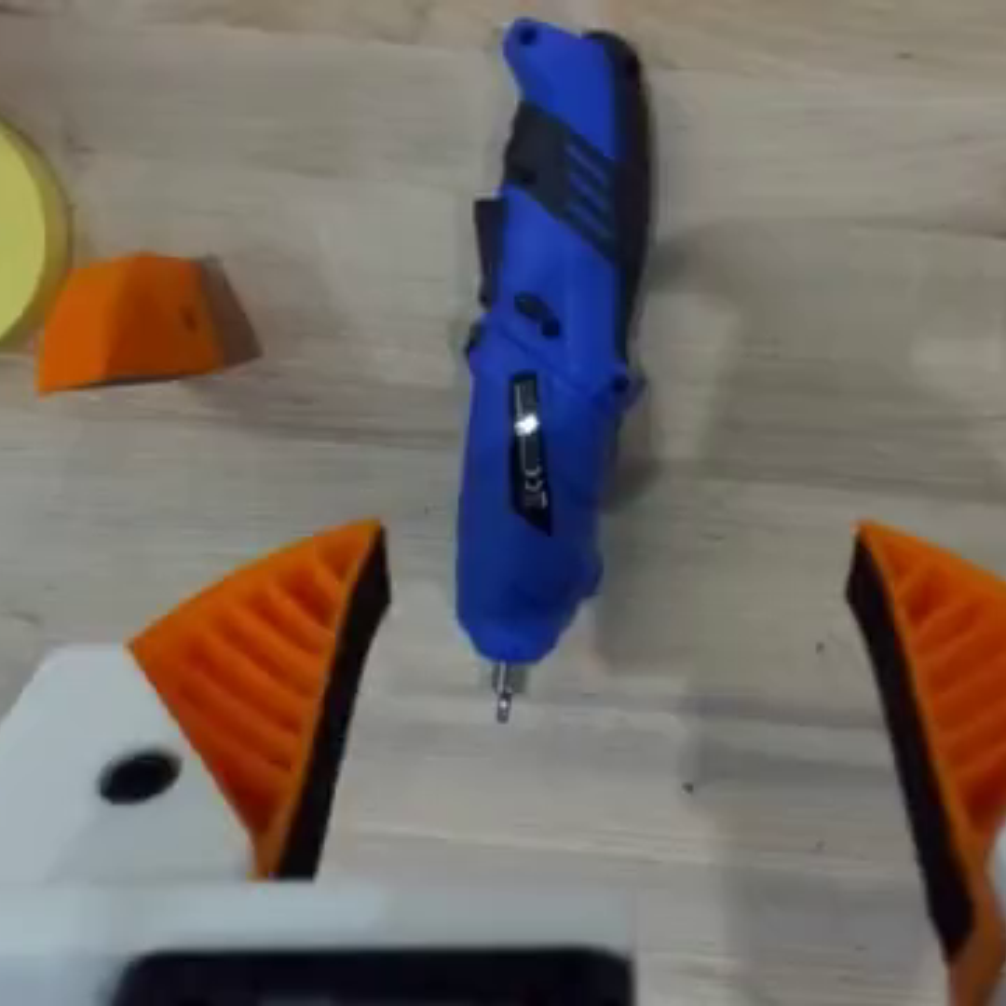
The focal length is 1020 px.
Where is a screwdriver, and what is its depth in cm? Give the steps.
Location: (546, 333)
Edge pixels: (466, 367), (642, 377)
Size in pixels = sqrt((642 - 466)^2 + (377 - 367)^2) = 176 px
Actual size: about 5.7 cm
Depth = focal length * actual size / size in pixels = 1020 * 5.7 / 176 = 33.0 cm
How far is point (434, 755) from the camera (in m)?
0.38
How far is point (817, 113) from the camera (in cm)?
34.6
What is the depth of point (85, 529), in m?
0.37
